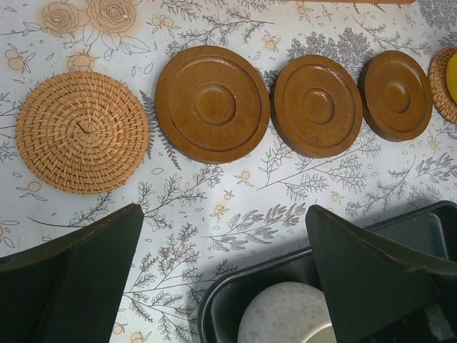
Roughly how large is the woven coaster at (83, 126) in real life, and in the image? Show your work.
True span: about 9.8 cm
Opposite edges: (55, 186), (109, 77)
Apparent span = sqrt((109 - 55)^2 + (186 - 77)^2) = 122 px
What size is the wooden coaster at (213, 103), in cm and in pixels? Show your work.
True span: about 10.7 cm
Opposite edges: (212, 46), (212, 162)
Apparent span = 162 - 46 = 116 px
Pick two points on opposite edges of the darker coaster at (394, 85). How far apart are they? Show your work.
True span: about 10.7 cm
Opposite edges: (387, 51), (404, 140)
Apparent span = sqrt((404 - 387)^2 + (140 - 51)^2) = 91 px
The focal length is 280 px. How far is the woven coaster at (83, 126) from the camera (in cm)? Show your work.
Distance = focal length * true span / apparent span = 280 * 9.8 / 122 = 22.5 cm
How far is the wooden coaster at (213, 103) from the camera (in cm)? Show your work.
Distance = focal length * true span / apparent span = 280 * 10.7 / 116 = 25.8 cm
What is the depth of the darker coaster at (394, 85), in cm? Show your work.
Distance = focal length * true span / apparent span = 280 * 10.7 / 91 = 32.9 cm
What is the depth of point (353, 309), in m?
0.095
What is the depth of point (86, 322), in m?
0.092
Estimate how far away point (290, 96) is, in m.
0.281
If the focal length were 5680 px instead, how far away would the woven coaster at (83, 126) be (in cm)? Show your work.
Distance = focal length * true span / apparent span = 5680 * 9.8 / 122 = 456.3 cm
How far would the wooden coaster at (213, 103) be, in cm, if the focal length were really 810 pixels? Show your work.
Distance = focal length * true span / apparent span = 810 * 10.7 / 116 = 74.7 cm
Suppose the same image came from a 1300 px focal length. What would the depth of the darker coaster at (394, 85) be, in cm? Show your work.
Distance = focal length * true span / apparent span = 1300 * 10.7 / 91 = 152.9 cm
